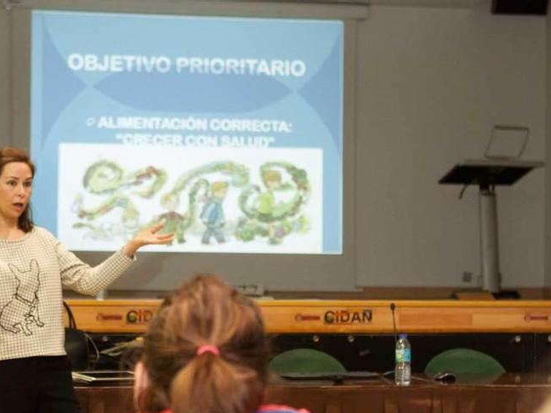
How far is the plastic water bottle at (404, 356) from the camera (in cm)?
419.5
